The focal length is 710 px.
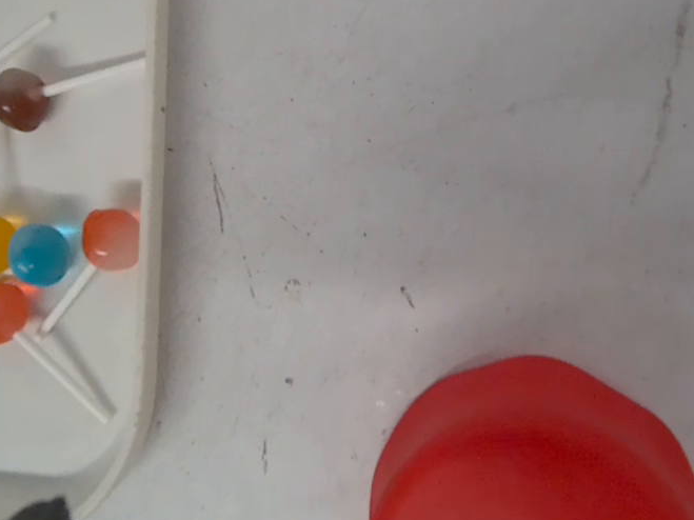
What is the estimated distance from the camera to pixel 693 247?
150 mm

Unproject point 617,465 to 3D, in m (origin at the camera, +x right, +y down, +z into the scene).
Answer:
(0.048, 0.033, 0.130)

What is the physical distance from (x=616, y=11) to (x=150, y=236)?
0.119 metres

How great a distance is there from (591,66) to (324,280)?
7.8 cm

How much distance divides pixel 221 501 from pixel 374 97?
0.323 feet

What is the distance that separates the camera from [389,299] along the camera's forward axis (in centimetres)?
16.9

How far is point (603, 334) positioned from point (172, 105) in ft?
0.381

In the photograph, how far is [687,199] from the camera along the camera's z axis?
0.150m

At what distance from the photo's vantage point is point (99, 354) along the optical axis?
0.188 metres

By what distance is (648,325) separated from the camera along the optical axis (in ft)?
0.506

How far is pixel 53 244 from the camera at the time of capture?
0.597ft

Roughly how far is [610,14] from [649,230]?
0.046 metres

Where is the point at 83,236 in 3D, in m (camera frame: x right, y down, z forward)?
(-0.065, -0.007, 0.181)

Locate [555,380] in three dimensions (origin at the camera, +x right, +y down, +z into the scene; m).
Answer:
(0.044, 0.022, 0.151)

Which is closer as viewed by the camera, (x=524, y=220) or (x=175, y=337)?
(x=524, y=220)

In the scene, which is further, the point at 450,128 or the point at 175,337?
the point at 175,337

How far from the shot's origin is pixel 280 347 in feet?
0.582

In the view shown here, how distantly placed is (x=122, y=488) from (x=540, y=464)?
11.0 cm

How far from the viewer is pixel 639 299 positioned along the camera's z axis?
0.506 ft

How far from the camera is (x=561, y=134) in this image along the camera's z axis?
156mm
